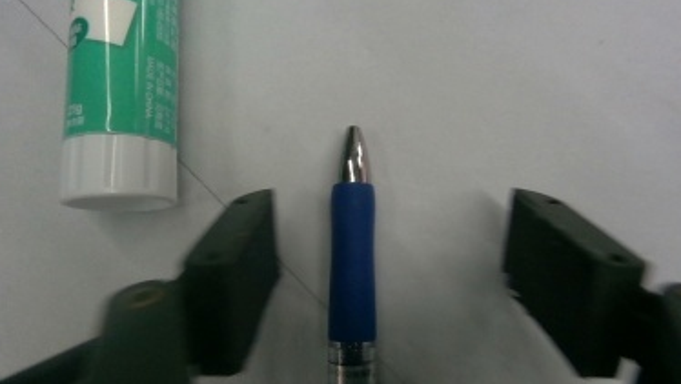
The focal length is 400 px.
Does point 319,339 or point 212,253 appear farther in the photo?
point 319,339

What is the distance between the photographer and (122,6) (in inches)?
3.79

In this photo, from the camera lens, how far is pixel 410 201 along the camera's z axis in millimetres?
109

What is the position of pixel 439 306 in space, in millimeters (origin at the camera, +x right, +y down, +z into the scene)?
(26, 30, 104)

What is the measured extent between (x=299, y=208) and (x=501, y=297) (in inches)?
2.34

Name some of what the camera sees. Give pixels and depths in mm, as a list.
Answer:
- blue pen (352, 257): 86 mm
- green-and-white glue stick (115, 86): 93 mm

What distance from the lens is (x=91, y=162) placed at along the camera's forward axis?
0.089 meters

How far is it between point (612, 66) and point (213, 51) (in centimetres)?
11.9

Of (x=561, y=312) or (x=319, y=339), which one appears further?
(x=319, y=339)

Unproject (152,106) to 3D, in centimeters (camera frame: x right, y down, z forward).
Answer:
(-4.5, -2.0, 9.6)

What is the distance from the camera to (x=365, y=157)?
0.111 metres

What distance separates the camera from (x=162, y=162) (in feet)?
0.316

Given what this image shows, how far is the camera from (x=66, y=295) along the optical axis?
0.358ft

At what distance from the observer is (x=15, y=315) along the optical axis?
0.109m

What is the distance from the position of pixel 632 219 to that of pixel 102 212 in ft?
0.484

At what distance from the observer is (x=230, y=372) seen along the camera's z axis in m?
0.066

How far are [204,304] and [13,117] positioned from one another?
10.0cm
